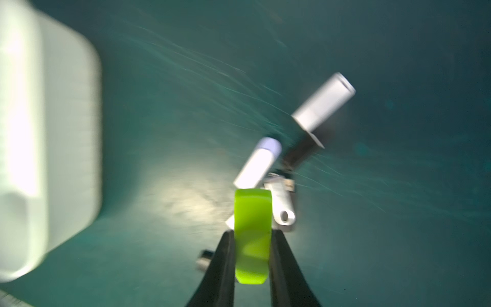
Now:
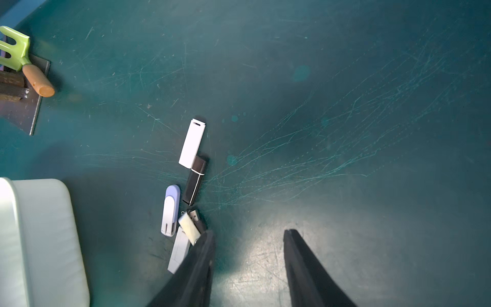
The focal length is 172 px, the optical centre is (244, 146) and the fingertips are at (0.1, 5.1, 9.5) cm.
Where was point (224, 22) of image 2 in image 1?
out of view
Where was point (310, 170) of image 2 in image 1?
[441, 201]
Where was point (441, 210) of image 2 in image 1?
out of view
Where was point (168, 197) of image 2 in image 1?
[262, 150]
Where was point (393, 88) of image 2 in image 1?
out of view
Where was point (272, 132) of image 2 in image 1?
[425, 146]
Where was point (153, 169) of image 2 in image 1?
[246, 103]
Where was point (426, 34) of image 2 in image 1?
out of view
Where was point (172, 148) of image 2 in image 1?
[286, 92]
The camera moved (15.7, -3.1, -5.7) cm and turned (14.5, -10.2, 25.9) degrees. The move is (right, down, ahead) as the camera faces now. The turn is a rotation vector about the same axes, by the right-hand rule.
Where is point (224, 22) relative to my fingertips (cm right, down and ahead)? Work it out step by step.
Match in image 1: out of view, so can't triangulate
Estimated depth ≈ 22.0 cm
Right of the camera ≈ -2.6 cm
Down from the camera ≈ -14.8 cm
From the fingertips = (right, down, depth) - fingertips = (-2.6, -14.8, 22.0) - (0.1, 5.1, 9.5) = (-2.7, -19.9, 12.5) cm
Between the fingers? no
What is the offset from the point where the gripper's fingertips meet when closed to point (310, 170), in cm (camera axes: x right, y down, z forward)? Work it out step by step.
Match in image 1: (441, 201)
Lens distortion: small
Without the rotation = (441, 201) rotated by (-14.5, 10.2, -25.9) degrees = (565, 137)
Parallax in x = 565 - 310 = 255 px
Pixels from centre = 565 - 244 = 321 px
Depth = (focal length × move right - pixels from centre × move ahead) / parallax = (172 × 15.7 - 321 × (-5.7)) / 255 = (2700.4 - (-1829.7)) / 255 = 4530.1 / 255 = 17.8 cm
Right of the camera ≈ 6.8 cm
Down from the camera ≈ 2.3 cm
From the fingertips = (right, down, depth) - fingertips = (6.8, 2.3, 17.8) - (0.1, 5.1, 9.5) = (6.7, -2.8, 8.3) cm
Between the fingers? no
